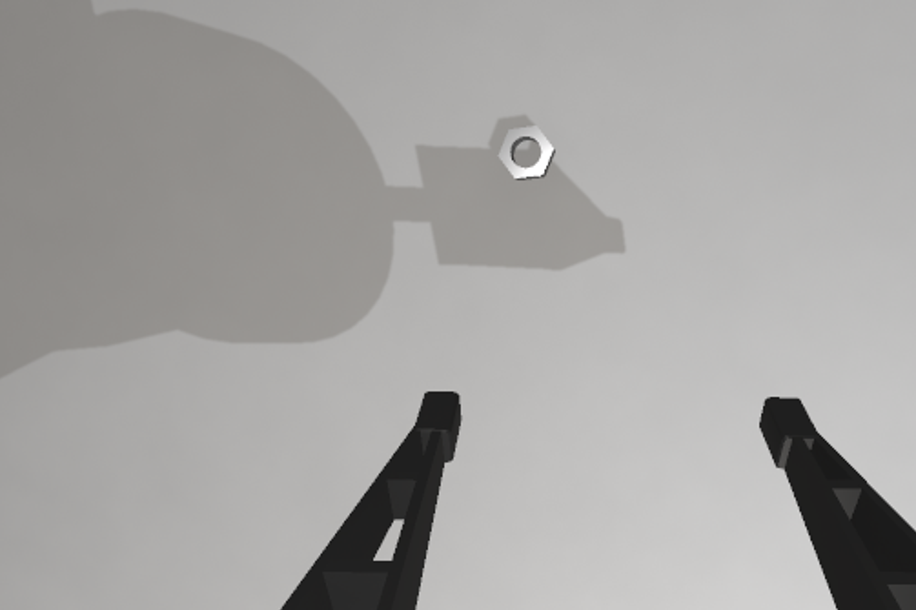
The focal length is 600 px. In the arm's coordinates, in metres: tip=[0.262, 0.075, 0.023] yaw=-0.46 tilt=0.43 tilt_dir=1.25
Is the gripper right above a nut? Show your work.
Nut: pixel (519, 137)
Where the gripper would land: (604, 344)
Error right in the picture ≈ -0.035 m
Error up in the picture ≈ 0.083 m
Picture right, in the arm's axes = (cos(yaw), sin(yaw)) = (cos(-0.46), sin(-0.46)) = (0.896, -0.444)
Picture up, in the arm's axes = (-sin(yaw), cos(yaw)) = (0.444, 0.896)
Move = error right × picture right + error up × picture up = -0.035 × (0.896, -0.444) + 0.083 × (0.444, 0.896) = (0.005, 0.090) m
New position = tip + move = (0.262, 0.075) + (0.005, 0.090) = (0.267, 0.165) m
Length of the move = √(0.005² + 0.090²) = 0.090 m
Lined up (within 0.02 m)? 0.090 ≥ 0.02, so no
